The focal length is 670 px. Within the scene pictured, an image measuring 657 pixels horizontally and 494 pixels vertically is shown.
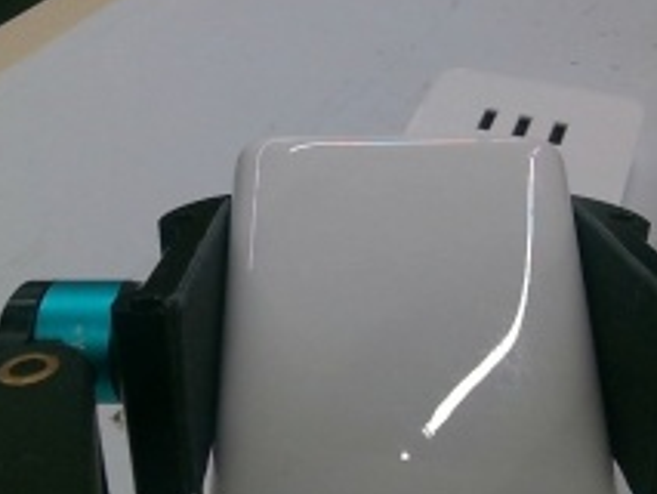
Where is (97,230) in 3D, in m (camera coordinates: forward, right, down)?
(0.305, -0.105, -0.008)

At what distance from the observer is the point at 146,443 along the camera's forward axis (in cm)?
7.7

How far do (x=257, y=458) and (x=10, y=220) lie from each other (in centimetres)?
27.6

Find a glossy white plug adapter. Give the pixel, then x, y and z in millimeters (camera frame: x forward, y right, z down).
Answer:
(408, 325), at (87, 10, 10)

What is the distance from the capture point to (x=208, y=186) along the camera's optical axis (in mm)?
313

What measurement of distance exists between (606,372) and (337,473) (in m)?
0.04

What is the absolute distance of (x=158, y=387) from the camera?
0.07 m

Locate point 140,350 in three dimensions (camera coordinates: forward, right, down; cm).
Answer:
(7.3, -2.0, 1.1)

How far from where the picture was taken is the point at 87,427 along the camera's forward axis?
0.06 metres

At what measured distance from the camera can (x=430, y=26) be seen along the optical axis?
37.0 centimetres

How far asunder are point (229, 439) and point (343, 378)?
0.054 ft

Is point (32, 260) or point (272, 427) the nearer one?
point (272, 427)

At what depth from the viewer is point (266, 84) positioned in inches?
14.03

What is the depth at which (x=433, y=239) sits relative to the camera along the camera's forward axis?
3.58 inches

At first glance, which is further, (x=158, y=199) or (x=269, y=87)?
(x=269, y=87)

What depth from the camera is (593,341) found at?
8.8cm

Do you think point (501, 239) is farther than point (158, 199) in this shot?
No

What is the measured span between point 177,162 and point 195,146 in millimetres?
13

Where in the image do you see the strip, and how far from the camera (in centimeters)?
(522, 121), 27.0 centimeters
